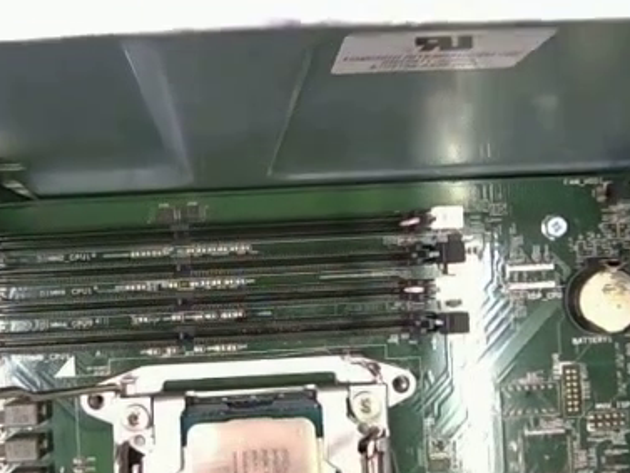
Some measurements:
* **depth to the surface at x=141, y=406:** 19cm
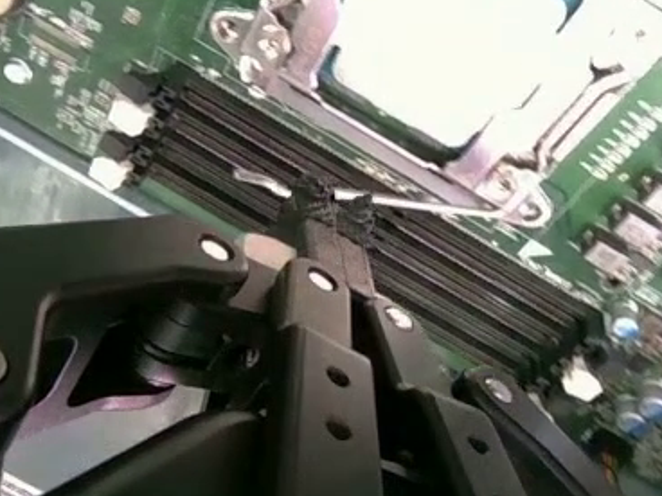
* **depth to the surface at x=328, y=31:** 17cm
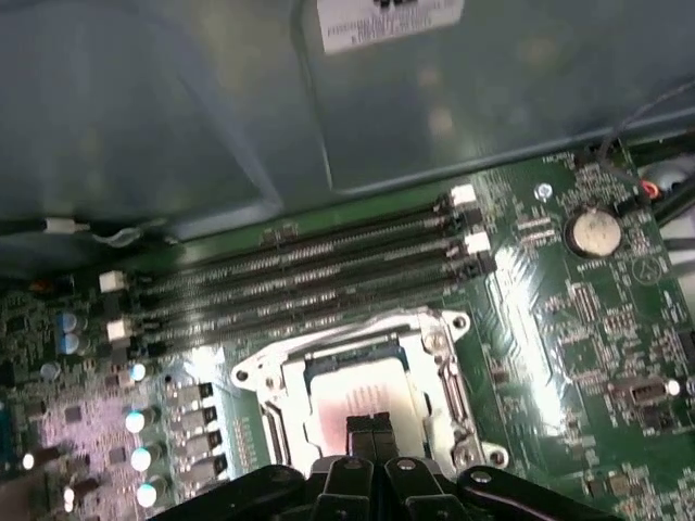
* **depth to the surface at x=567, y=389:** 18cm
